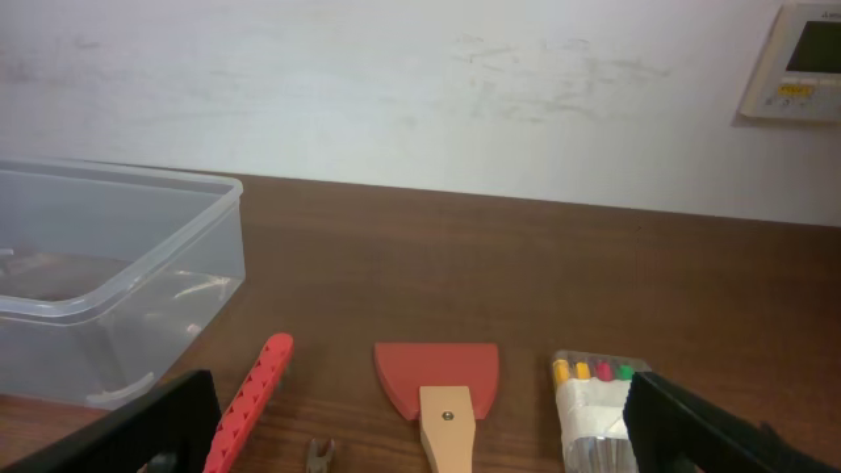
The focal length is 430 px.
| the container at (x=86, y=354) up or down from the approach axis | down |
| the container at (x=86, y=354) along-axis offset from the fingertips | 123 mm |
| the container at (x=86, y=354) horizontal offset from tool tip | left 194 mm |
